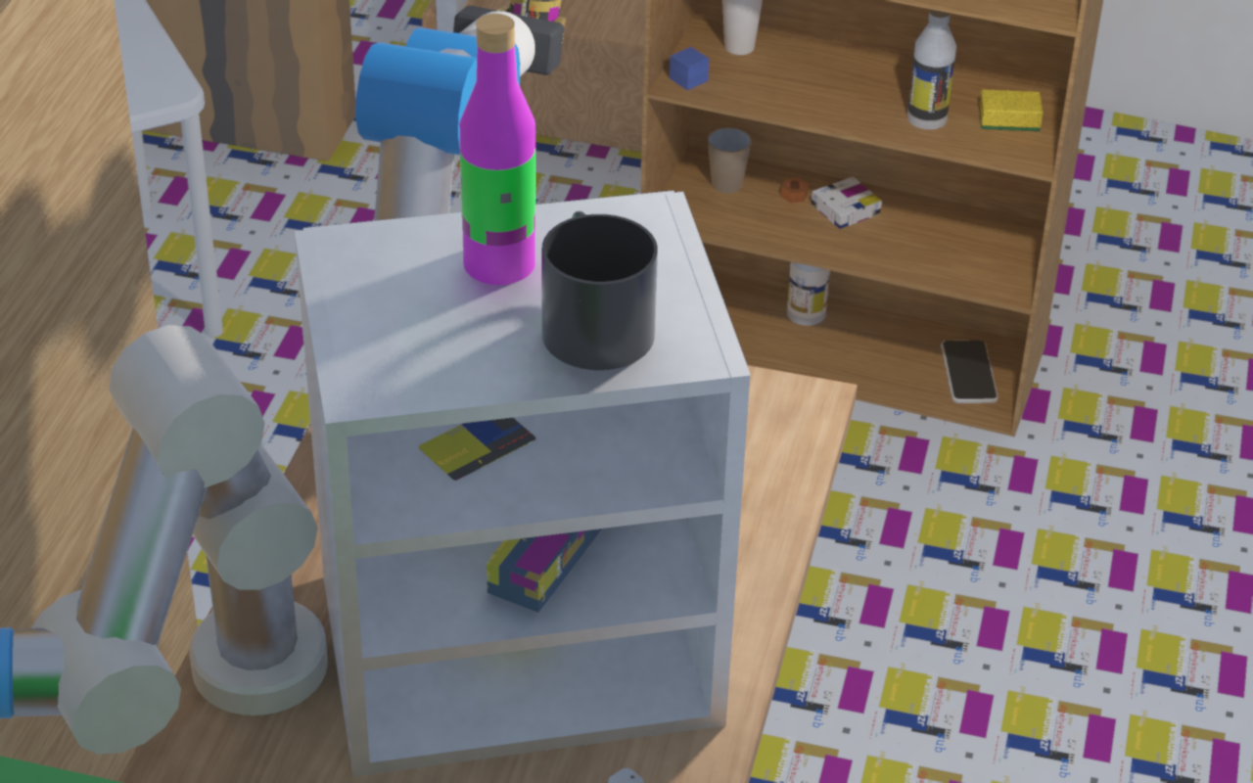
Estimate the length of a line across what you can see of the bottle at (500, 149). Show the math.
True size ≈ 5.9 cm
Opposite edges: (460, 149), (534, 149)
Apparent size = 534 - 460 = 74 px
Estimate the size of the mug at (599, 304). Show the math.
True size ≈ 12.5 cm
Opposite edges: (599, 213), (599, 369)
Apparent size = 369 - 213 = 156 px
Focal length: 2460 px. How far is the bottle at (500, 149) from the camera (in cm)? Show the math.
Distance = focal length × true size / apparent size = 2460 × 5.9 / 74 = 196.1 cm
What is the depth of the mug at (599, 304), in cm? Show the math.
Distance = focal length × true size / apparent size = 2460 × 12.5 / 156 = 197.1 cm
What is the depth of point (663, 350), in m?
1.954
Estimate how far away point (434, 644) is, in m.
2.066
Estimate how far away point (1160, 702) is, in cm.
345.8
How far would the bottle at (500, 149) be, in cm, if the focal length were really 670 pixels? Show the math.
Distance = focal length × true size / apparent size = 670 × 5.9 / 74 = 53.4 cm
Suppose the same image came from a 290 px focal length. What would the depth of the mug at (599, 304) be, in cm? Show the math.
Distance = focal length × true size / apparent size = 290 × 12.5 / 156 = 23.2 cm
